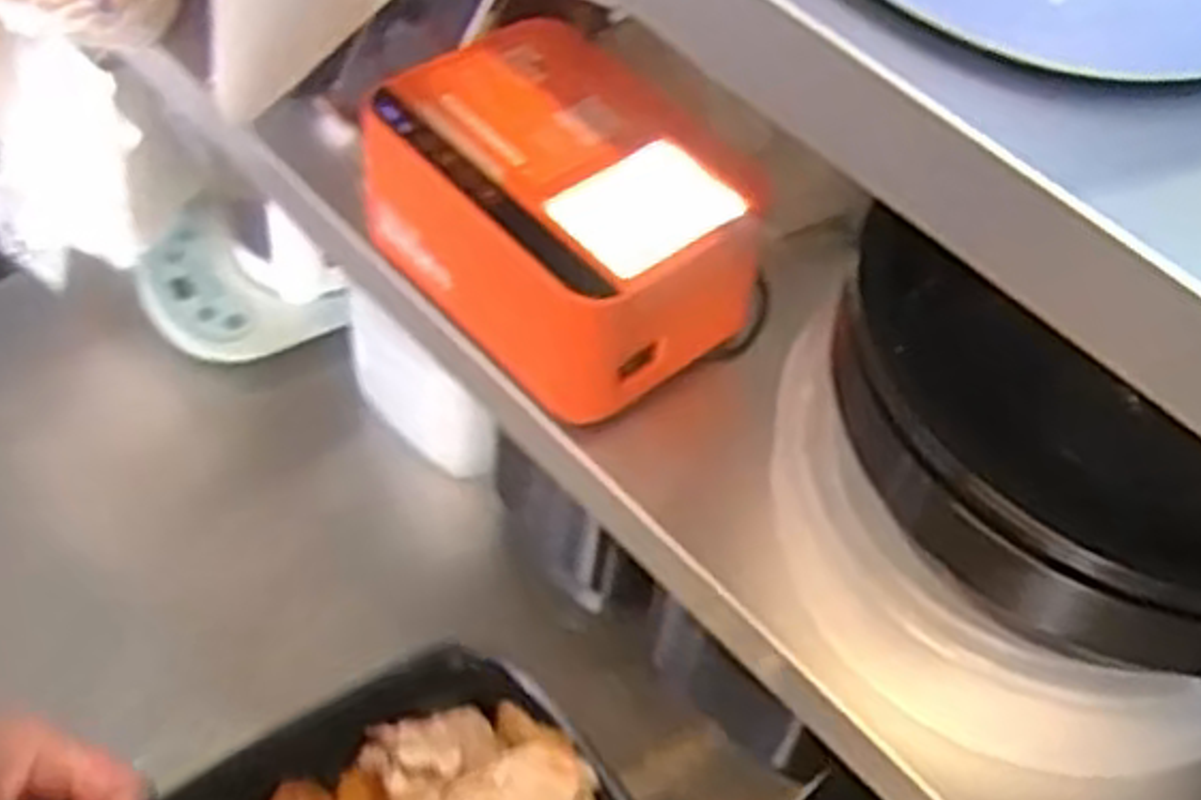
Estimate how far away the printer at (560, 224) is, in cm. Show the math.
Edge pixels: (411, 67), (715, 353)
Real span ≈ 19.1 cm
Apparent span = √((715 − 411)² + (353 − 67)²) = 417 px
Focal length ≈ 1330 px
Depth = focal length × real span ÷ apparent span = 1330 × 19.1 ÷ 417 = 60.9 cm
